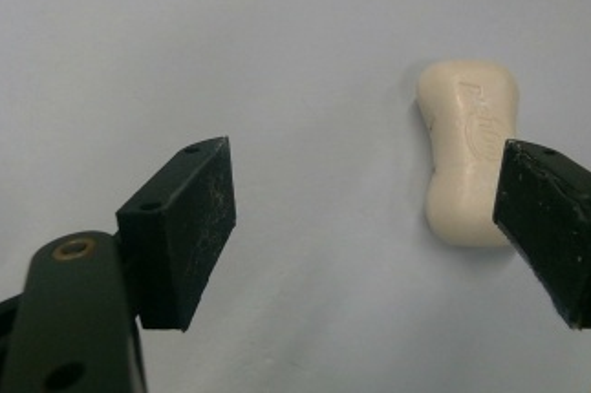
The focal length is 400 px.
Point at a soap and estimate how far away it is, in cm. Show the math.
Location: (467, 88)
Edges: (467, 61), (467, 245)
Span in pixels = 245 - 61 = 184 px
True span ≈ 8.7 cm
Depth = focal length × true span / span in pixels = 400 × 8.7 / 184 = 18.9 cm
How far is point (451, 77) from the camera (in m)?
0.19
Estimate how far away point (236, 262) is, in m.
0.19
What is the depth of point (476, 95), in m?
0.18
